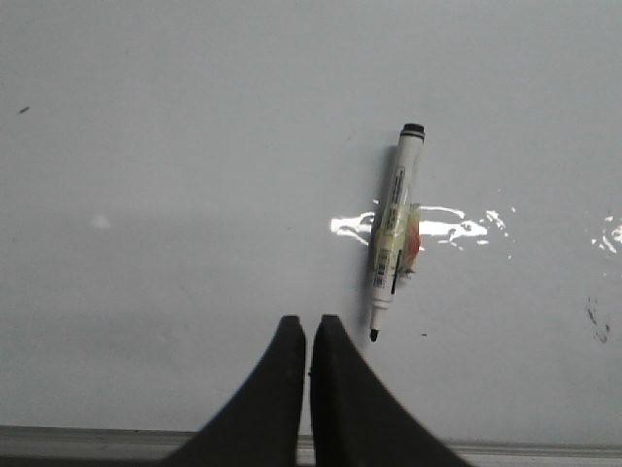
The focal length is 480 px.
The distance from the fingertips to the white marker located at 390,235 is 18.5 cm.
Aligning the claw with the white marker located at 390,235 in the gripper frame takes 5.1 cm to the right and 4.4 cm down.
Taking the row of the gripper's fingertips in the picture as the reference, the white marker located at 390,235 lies above it.
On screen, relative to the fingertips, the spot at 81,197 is higher.
